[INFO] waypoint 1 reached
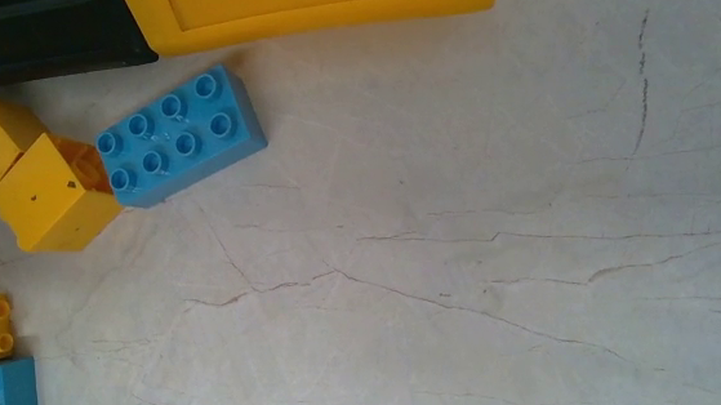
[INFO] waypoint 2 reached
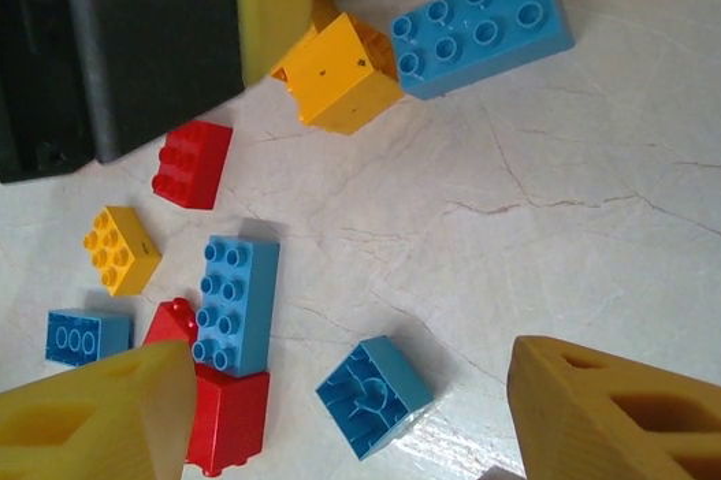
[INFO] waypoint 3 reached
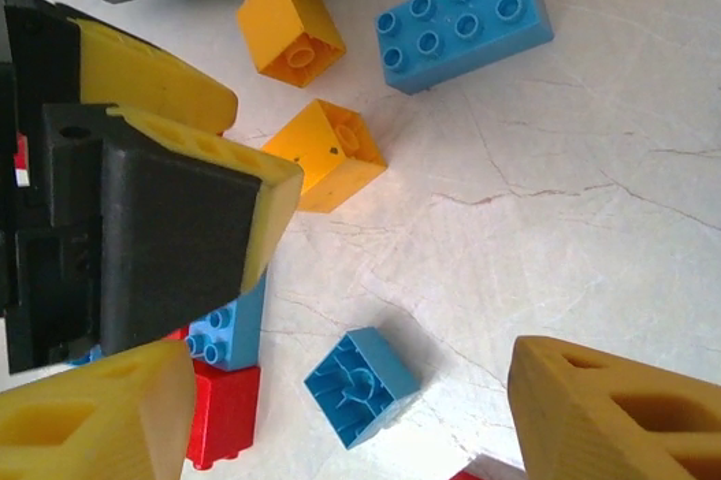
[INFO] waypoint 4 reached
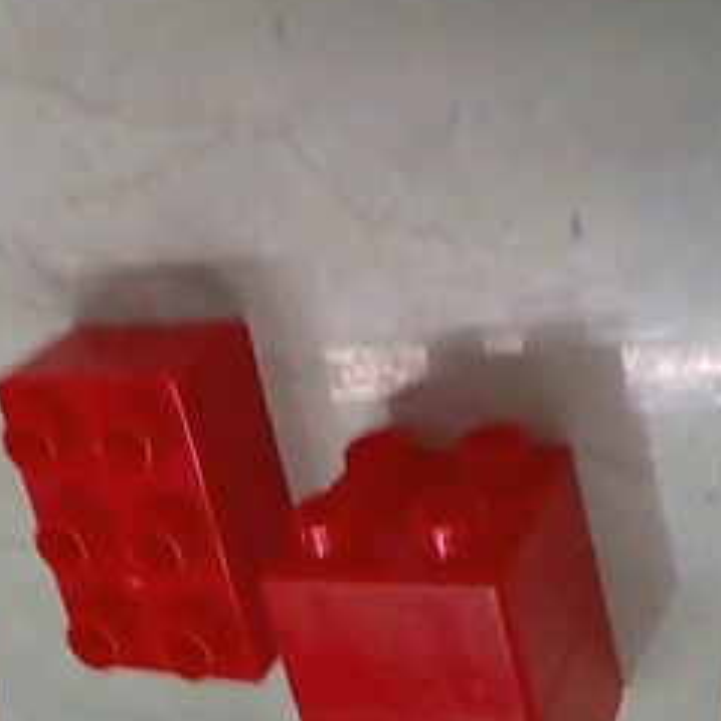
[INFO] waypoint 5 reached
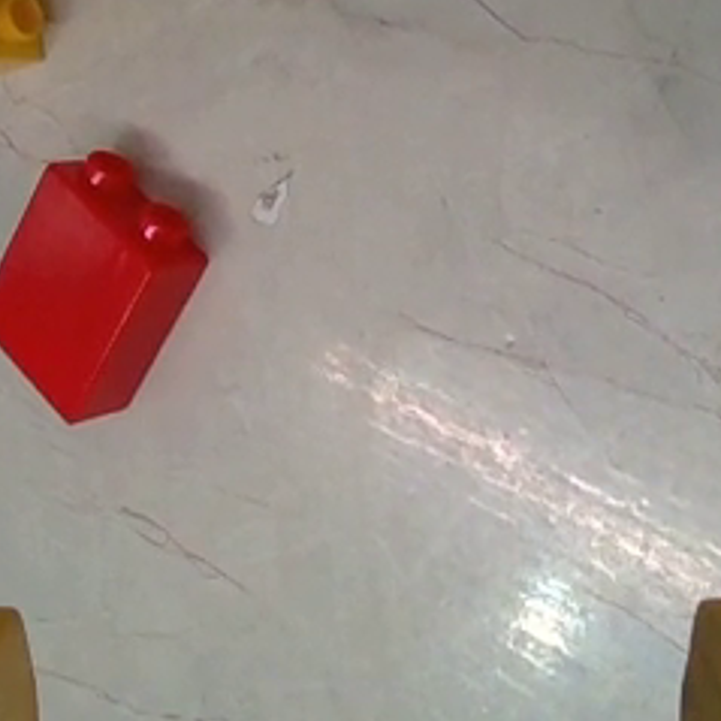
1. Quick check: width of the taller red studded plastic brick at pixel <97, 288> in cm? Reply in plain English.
The width across the taller red studded plastic brick at pixel <97, 288> works out to 3.5 cm.
